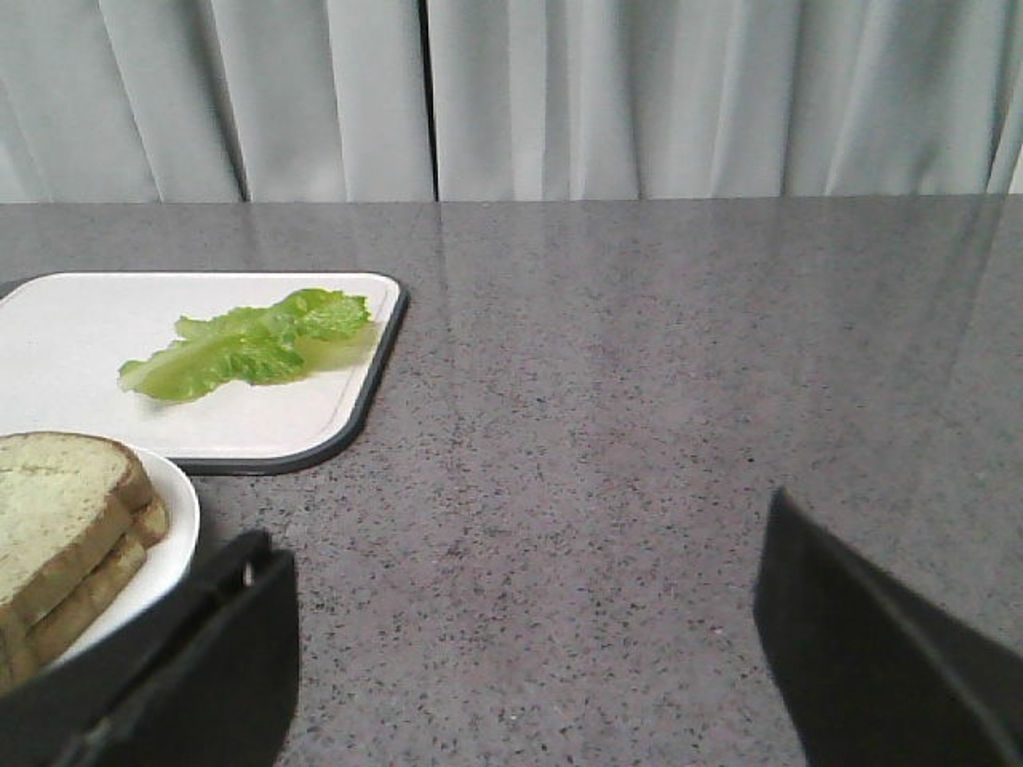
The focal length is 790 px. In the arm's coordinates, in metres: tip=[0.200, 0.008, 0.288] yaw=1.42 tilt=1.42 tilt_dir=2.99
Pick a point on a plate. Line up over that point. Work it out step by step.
Plate: pixel (168, 560)
Spot straight below the gripper: below the picture
Gap right in the picture: about -0.169 m
Gap up in the picture: about 0.187 m
Picture right, in the arm's axes = (cos(yaw), sin(yaw)) = (cos(1.42), sin(1.42)) = (0.150, 0.989)
Picture up, in the arm's axes = (-sin(yaw), cos(yaw)) = (-0.989, 0.150)
Move = gap right * picture right + gap up * picture up = -0.169 * (0.150, 0.989) + 0.187 * (-0.989, 0.150) = (-0.210, -0.139) m
Goal = tip + move = (0.200, 0.008) + (-0.210, -0.139) = (-0.010, -0.131) m
Distance to move = sqrt((-0.210)^2 + (-0.139)^2) = 0.252 m
Lined up already (within 0.02 m)? 0.252 >= 0.02, so no
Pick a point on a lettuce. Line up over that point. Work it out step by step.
Lettuce: pixel (253, 344)
Spot straight below the gripper: below the picture
Gap right in the picture: about -0.175 m
Gap up in the picture: about 0.361 m
Picture right, in the arm's axes = (cos(yaw), sin(yaw)) = (cos(1.42), sin(1.42)) = (0.150, 0.989)
Picture up, in the arm's axes = (-sin(yaw), cos(yaw)) = (-0.989, 0.150)
Move = gap right * picture right + gap up * picture up = -0.175 * (0.150, 0.989) + 0.361 * (-0.989, 0.150) = (-0.383, -0.119) m
Goal = tip + move = (0.200, 0.008) + (-0.383, -0.119) = (-0.183, -0.111) m
Distance to move = sqrt((-0.383)^2 + (-0.119)^2) = 0.401 m
Lined up already (within 0.02 m)? 0.401 >= 0.02, so no
